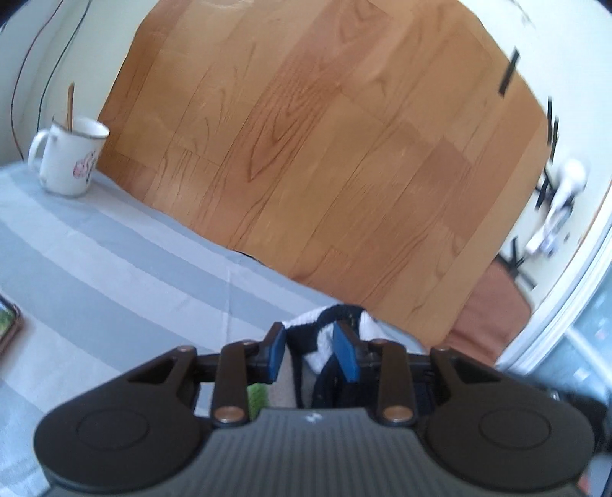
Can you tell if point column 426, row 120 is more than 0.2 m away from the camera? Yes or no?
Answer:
Yes.
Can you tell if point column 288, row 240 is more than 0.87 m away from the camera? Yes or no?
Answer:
No.
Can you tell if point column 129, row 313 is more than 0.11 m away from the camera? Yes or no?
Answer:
Yes.
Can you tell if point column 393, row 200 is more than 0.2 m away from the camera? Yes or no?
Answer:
Yes.
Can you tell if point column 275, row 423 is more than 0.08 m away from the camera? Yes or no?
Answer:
No.
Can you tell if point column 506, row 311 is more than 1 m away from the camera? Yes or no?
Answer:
No.
